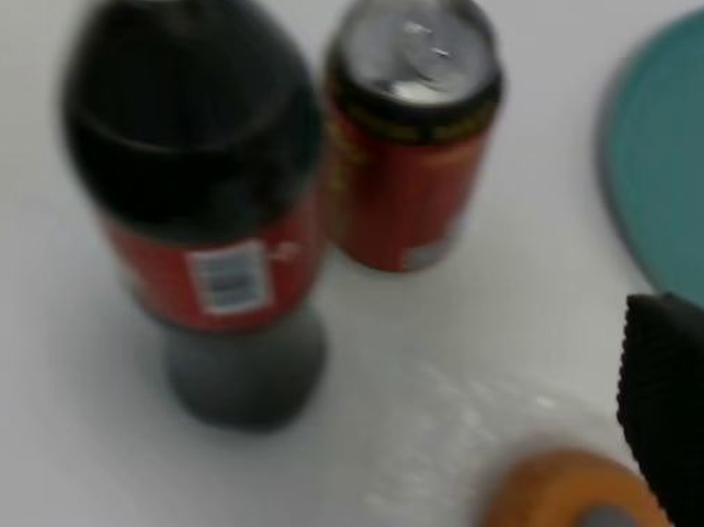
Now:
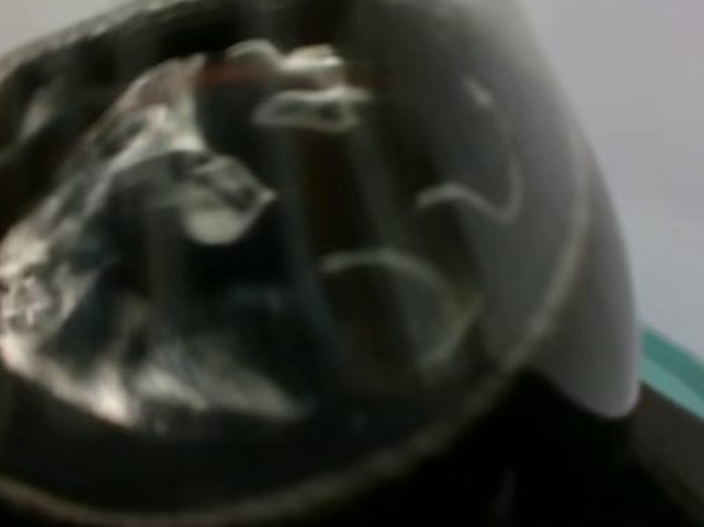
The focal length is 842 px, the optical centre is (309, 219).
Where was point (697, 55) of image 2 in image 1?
out of view
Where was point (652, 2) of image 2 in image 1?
out of view
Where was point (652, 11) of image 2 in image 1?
out of view
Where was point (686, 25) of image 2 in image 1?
out of view
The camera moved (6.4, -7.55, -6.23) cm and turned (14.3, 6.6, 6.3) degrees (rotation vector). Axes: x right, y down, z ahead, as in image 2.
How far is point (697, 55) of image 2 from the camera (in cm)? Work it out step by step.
In image 1: out of view, so can't triangulate
Depth by eye ~ 39.5 cm
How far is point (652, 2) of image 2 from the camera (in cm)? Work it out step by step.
In image 1: out of view, so can't triangulate
Depth by eye ~ 40.3 cm
